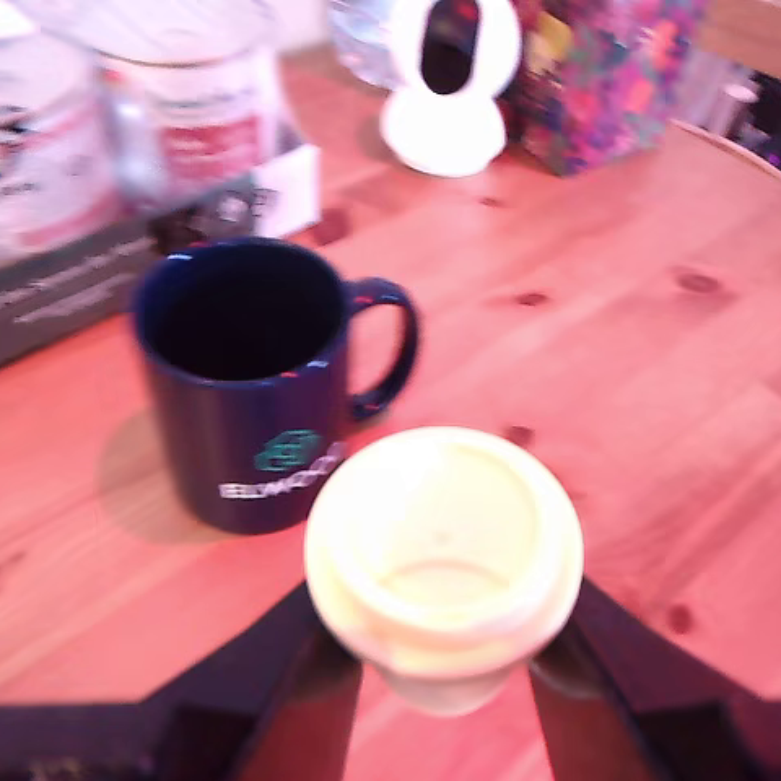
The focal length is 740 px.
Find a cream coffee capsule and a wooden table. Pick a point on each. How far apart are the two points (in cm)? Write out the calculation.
Cream coffee capsule: pixel (445, 537), depth ~ 9.5 cm
Wooden table: pixel (733, 375), depth ~ 40.6 cm
Offset across the image ~ 17.7 cm
Depth offset = 40.6 - 9.5 = 31.1 cm
Distance = sqrt(offset across the image**2 + depth offset**2) = sqrt(17.7**2 + 31.1**2) = 35.8 cm
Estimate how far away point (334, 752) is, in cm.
10.7
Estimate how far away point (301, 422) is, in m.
0.27
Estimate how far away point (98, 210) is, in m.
0.36
